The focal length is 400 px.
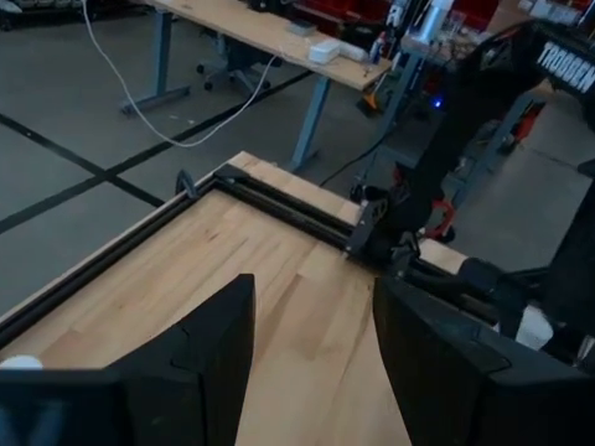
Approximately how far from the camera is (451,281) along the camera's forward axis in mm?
779

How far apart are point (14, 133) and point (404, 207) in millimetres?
2556

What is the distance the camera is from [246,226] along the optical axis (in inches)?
31.53

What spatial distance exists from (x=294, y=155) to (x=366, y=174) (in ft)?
2.120

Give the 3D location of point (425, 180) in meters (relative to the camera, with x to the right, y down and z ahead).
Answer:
(0.209, -0.070, 0.665)

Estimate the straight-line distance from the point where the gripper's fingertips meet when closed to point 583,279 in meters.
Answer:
0.292

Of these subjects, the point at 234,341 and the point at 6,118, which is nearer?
the point at 234,341

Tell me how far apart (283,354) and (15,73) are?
11.235 feet

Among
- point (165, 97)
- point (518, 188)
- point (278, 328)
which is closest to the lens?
point (278, 328)

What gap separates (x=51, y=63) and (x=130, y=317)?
11.601 ft

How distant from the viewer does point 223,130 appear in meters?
3.156

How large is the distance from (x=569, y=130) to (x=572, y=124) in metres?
0.205

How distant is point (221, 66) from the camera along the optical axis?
410.2 cm

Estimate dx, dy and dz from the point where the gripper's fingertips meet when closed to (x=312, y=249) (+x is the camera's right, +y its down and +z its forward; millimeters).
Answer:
(24, 33, 691)

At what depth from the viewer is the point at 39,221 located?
1852 millimetres

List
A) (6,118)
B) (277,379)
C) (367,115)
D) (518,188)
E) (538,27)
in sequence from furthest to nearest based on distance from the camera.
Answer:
1. (367,115)
2. (518,188)
3. (6,118)
4. (277,379)
5. (538,27)

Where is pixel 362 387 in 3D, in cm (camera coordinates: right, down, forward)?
(9.4, 23.8, 58.1)

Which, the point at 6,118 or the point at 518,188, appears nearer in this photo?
the point at 6,118

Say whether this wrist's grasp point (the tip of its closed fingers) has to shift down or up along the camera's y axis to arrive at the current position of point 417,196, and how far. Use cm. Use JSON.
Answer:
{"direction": "up", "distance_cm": 6.5}

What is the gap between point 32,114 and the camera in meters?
2.570

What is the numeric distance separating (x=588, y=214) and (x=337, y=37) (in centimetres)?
268.1

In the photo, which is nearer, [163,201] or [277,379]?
[277,379]

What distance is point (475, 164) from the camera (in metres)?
2.545

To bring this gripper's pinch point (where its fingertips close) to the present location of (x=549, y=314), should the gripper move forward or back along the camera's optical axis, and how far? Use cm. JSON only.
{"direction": "forward", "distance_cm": 21.5}

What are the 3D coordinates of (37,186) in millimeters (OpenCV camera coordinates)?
(-1368, -193, 2051)

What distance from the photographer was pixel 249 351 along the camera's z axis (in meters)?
0.096

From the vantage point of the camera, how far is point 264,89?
4.072 metres
